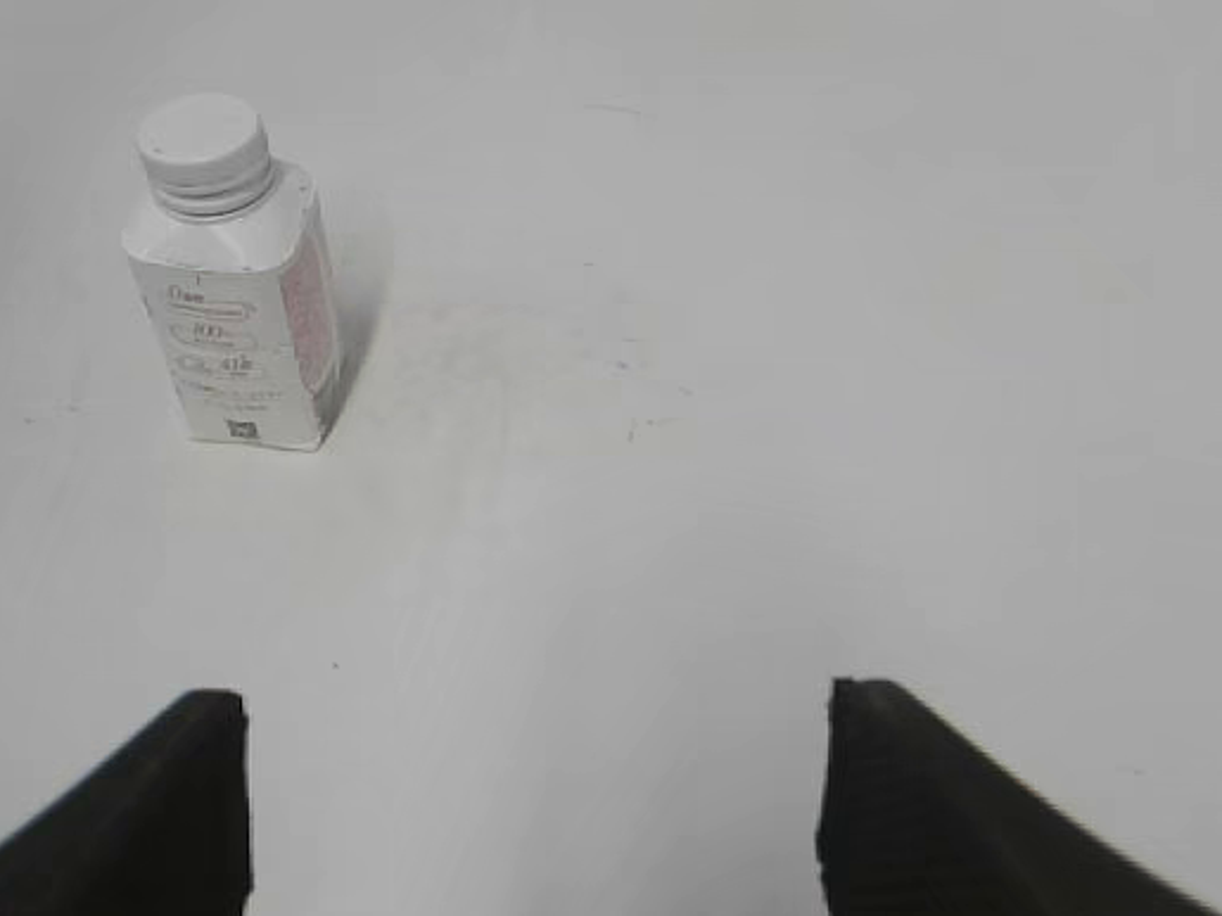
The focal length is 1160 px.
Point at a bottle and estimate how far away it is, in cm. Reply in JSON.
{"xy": [238, 321], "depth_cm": 39.1}
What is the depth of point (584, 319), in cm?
48.5
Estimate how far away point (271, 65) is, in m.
0.597
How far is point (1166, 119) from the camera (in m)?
0.558
